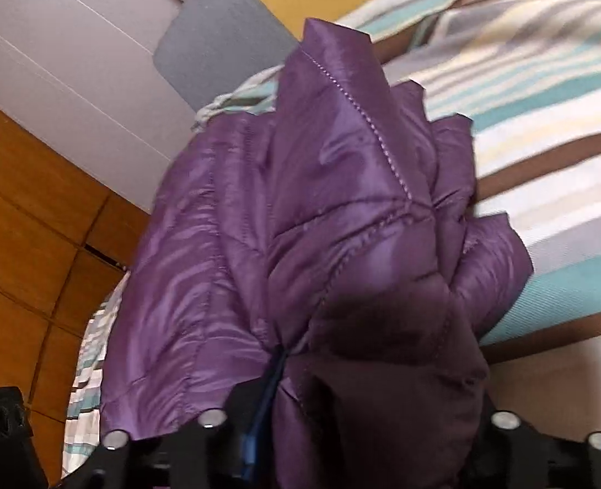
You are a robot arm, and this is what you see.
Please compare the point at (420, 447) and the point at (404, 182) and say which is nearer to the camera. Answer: the point at (420, 447)
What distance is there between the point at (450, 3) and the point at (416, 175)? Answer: approximately 0.719 m
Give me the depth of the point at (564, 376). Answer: approximately 0.083 m
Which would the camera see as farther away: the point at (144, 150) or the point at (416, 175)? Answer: the point at (144, 150)
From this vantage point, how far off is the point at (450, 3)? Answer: approximately 0.540 m
